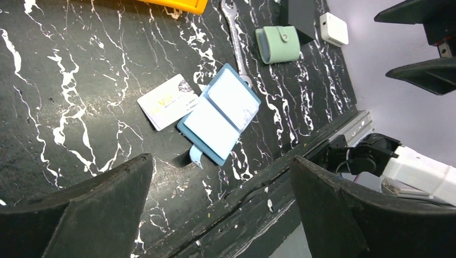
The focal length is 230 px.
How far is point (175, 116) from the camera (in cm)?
35.3
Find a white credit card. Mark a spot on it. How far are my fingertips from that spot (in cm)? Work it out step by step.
Where the fingertips would meet: at (220, 158), depth ≈ 14.9 cm
White credit card: at (170, 101), depth ≈ 35.5 cm
Forward = object depth − fingertip depth = 35.5 − 14.9 = 20.6 cm
Right of the fingertips ≈ -7.9 cm
Down from the fingertips ≈ -6.3 cm
Straight-line distance = √(forward² + right² + down²) = √(20.6² + (-7.9)² + (-6.3)²) = 22.9 cm
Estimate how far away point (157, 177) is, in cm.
33.8
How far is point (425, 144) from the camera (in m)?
0.662
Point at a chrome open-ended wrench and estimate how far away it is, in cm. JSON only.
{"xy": [230, 12], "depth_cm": 45.2}
